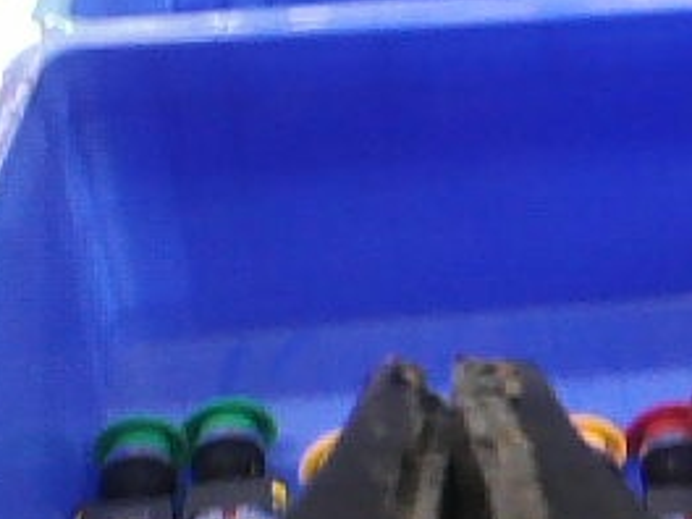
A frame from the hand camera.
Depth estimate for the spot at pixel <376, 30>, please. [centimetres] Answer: 51.3 cm
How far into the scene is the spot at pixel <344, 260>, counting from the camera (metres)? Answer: 0.583 m
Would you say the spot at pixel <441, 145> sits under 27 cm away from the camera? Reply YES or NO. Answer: NO
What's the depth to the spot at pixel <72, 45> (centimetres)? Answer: 51.4 cm
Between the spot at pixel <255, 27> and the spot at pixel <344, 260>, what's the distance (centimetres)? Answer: 12.1 cm
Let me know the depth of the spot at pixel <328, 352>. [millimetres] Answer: 593 mm
